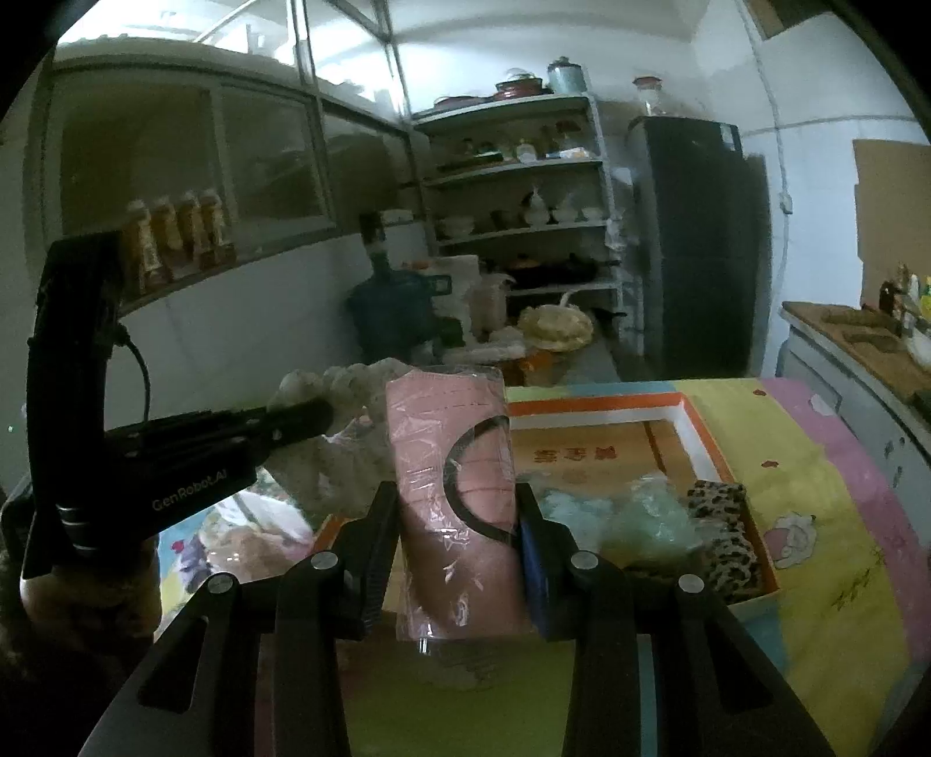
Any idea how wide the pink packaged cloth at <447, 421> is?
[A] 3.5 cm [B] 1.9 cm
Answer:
[A] 3.5 cm
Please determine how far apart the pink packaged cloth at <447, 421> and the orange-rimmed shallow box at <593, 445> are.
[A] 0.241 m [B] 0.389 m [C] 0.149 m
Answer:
[A] 0.241 m
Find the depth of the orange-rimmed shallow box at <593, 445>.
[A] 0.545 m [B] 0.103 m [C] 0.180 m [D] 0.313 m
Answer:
[D] 0.313 m
